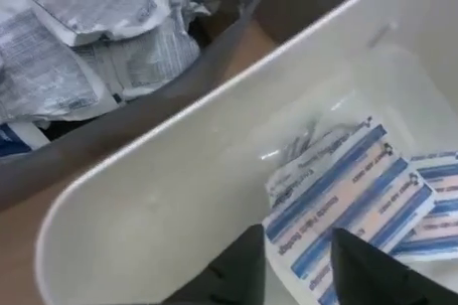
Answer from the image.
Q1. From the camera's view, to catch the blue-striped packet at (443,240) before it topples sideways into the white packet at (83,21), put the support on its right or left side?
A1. Left.

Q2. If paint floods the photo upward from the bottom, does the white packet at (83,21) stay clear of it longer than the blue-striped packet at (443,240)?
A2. Yes.

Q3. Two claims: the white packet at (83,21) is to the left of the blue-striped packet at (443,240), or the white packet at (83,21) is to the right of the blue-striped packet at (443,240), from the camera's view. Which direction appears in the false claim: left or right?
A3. Right.

